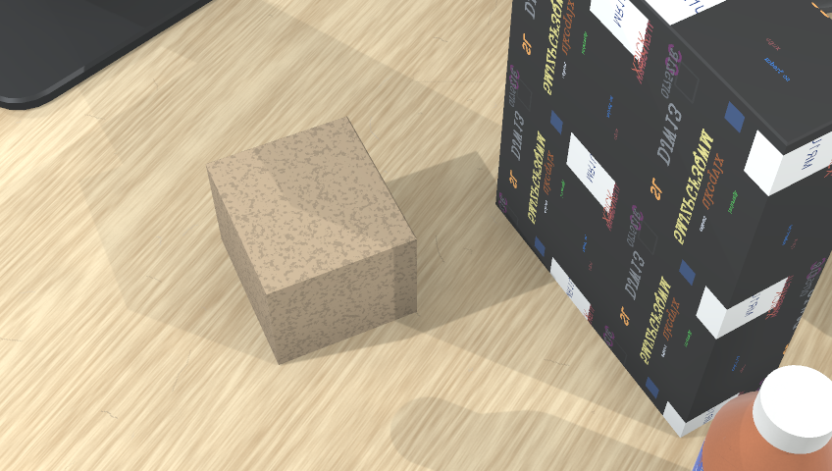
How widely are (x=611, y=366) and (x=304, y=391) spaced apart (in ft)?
0.495

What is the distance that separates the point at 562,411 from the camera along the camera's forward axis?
60.3cm

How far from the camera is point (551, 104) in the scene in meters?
0.566

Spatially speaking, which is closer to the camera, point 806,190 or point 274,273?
point 806,190

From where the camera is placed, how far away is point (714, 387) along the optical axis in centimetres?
56.6

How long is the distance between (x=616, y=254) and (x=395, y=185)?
15.7 cm

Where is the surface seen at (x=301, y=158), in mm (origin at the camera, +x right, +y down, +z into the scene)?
(-56, -38, 613)

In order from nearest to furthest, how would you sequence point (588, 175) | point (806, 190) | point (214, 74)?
point (806, 190) < point (588, 175) < point (214, 74)

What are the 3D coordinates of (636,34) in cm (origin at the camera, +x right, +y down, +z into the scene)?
(8.4, -7.6, 47.8)

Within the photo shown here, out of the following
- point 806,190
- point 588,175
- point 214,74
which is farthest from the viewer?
point 214,74

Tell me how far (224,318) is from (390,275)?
9.5 cm

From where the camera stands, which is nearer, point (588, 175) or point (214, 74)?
point (588, 175)

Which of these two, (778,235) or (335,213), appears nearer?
(778,235)

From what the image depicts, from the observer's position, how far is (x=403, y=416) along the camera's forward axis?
1.972 feet

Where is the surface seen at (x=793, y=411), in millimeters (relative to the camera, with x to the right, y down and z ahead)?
(137, 64, 456)

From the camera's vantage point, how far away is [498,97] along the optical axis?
0.724 meters

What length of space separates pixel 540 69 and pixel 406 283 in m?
0.125

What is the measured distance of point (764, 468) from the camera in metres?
0.469

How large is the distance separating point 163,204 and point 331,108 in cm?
11.2

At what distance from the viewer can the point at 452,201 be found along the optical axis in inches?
26.72

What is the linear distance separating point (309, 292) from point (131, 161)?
171mm

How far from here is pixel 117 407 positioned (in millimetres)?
604

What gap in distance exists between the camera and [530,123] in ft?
1.951
